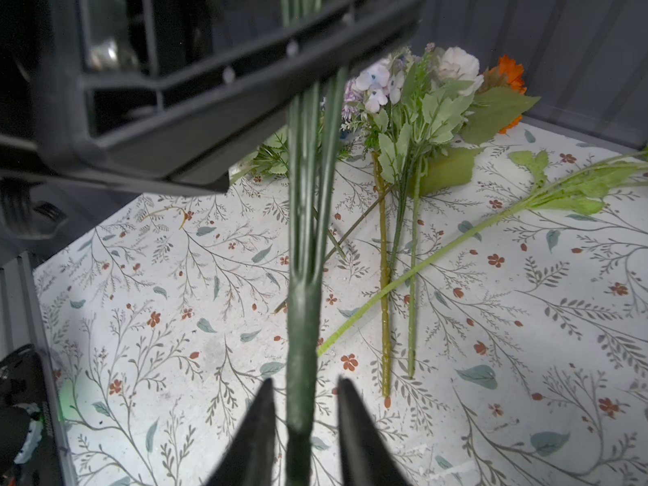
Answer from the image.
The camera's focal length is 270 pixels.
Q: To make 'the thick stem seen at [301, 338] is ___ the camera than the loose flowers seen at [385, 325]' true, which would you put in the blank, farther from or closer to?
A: Closer to.
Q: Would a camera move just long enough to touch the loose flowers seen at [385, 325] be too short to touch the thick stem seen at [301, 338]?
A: No.
